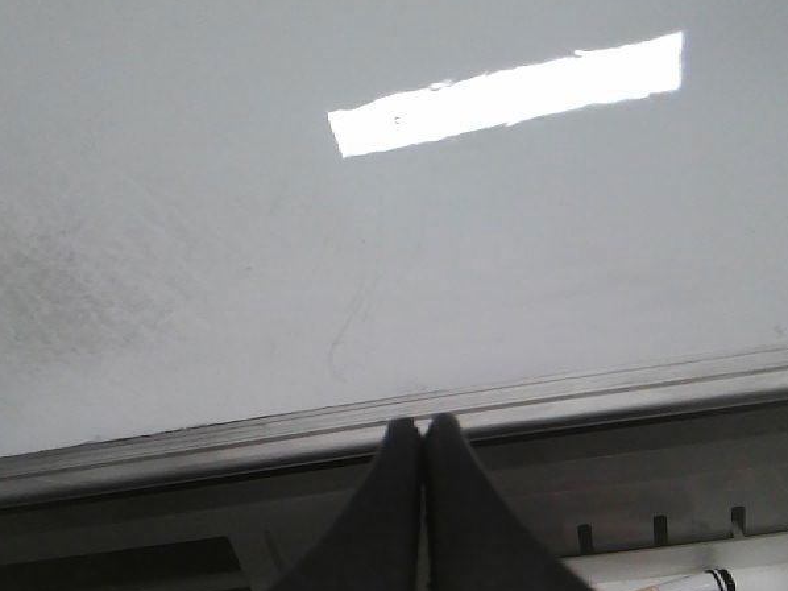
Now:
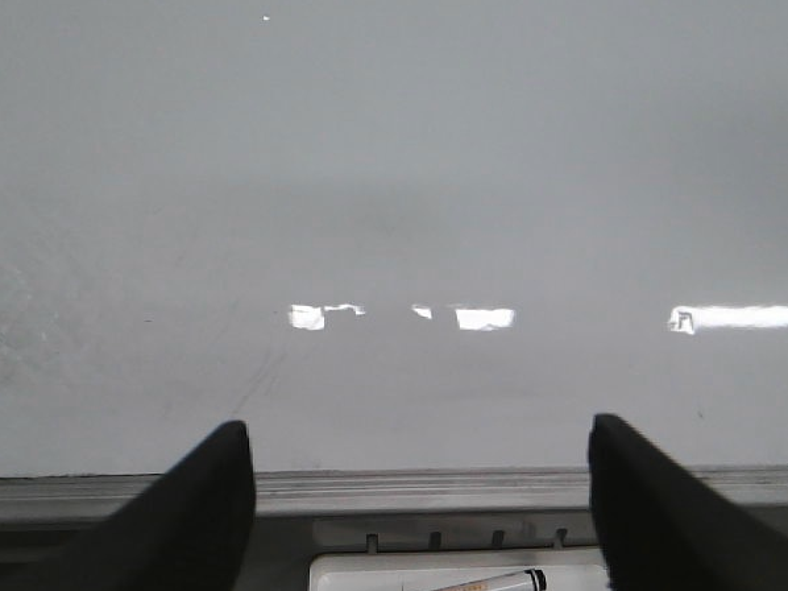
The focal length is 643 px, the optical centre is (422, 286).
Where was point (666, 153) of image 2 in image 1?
[734, 20]
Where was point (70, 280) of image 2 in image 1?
[180, 243]
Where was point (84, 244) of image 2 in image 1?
[191, 210]
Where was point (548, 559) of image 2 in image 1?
[732, 557]
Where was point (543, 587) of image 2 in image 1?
[732, 589]
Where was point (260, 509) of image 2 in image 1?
[369, 438]
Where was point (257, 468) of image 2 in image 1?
[362, 398]
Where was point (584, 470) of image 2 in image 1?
[726, 353]
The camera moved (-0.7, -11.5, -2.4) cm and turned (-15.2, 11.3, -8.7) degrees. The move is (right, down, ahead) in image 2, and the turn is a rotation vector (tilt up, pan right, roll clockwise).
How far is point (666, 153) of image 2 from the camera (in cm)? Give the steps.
Same point in image 1: (734, 20)
Lens distortion: small
Without the rotation = (734, 20) rotated by (15.2, -11.3, 8.7) degrees = (673, -127)
Disparity in y = -127 - 153 = -280 px
Pixels from centre = -127 - 286 = -413 px
Depth = (focal length * move down - pixels from centre * move ahead) / disparity = (643 * (-11.5) - (-413) * (-2.4)) / (-280) = (-7394.5 - 991.2) / (-280) = -8385.7 / (-280) = 29.9 cm
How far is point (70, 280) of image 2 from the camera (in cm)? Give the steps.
Same point in image 1: (180, 243)
Lens distortion: small
Without the rotation = (180, 243) rotated by (15.2, -11.3, 8.7) degrees = (24, -5)
Disparity in y = -5 - 280 = -285 px
Pixels from centre = -5 - 286 = -291 px
Depth = (focal length * move down - pixels from centre * move ahead) / disparity = (643 * (-11.5) - (-291) * (-2.4)) / (-285) = (-7394.5 - 698.4) / (-285) = -8092.9 / (-285) = 28.4 cm
